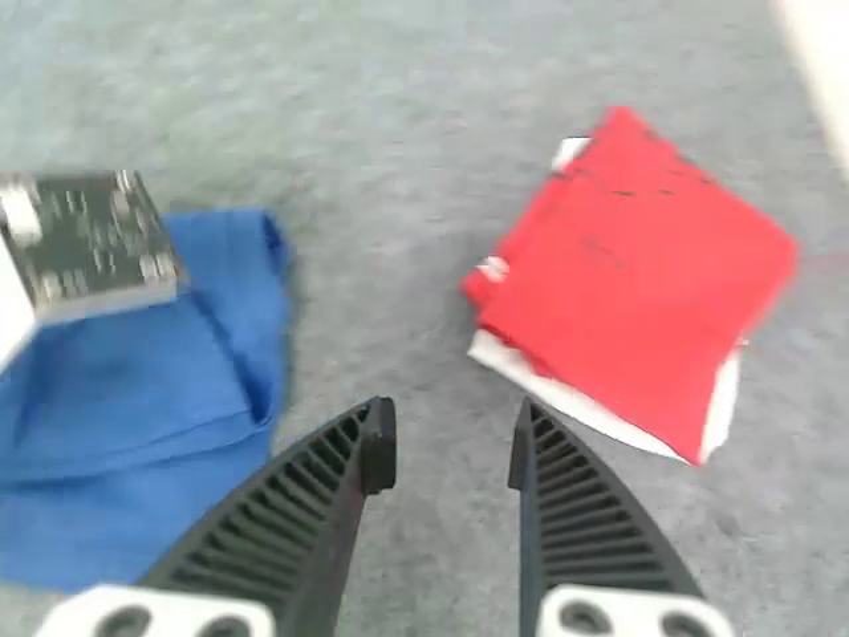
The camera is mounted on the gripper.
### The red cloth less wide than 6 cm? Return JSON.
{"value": false}

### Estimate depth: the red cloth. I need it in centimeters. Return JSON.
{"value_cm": 35.1}

